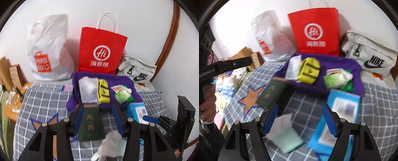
viewer distance to the dark green box @ <91, 125> (centimeters): 20
viewer distance to the yellow pouch @ <103, 93> (centimeters): 34
viewer distance to the fuzzy purple cloth @ <124, 81> (centimeters): 46
viewer distance to the red paper bag @ <102, 49> (centimeters): 34
viewer distance to the spot at pixel <100, 91> (centimeters): 32
viewer distance to the spot at pixel <60, 76> (centimeters): 35
farther item, the spot at pixel <147, 81> vs the spot at pixel <83, 94>: spot at pixel <147, 81>
